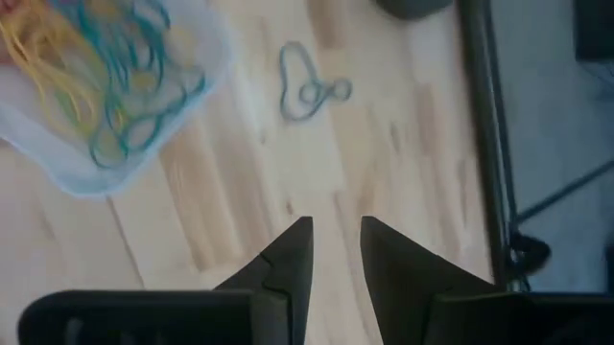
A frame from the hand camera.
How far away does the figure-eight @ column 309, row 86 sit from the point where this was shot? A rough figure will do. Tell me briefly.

The camera is 13in from the figure-eight @ column 309, row 86.

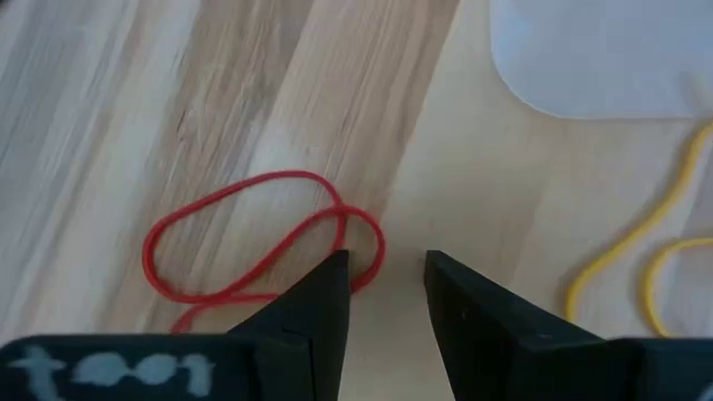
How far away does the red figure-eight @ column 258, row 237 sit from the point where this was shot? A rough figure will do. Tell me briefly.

The camera is 4in from the red figure-eight @ column 258, row 237.

